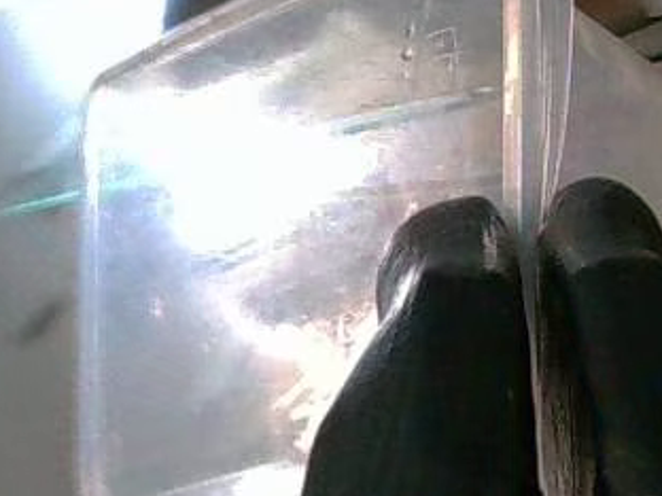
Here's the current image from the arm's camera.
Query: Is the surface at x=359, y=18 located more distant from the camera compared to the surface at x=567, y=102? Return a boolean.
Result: True
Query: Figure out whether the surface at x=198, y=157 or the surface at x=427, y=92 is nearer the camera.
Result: The surface at x=427, y=92
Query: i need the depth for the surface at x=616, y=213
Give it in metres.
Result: 0.084 meters
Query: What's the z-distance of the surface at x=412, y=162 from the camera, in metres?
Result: 0.142 meters
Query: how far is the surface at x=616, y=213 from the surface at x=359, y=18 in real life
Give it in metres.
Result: 0.068 meters
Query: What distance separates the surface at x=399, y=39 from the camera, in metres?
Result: 0.137 meters
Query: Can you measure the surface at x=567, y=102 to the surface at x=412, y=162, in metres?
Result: 0.048 meters
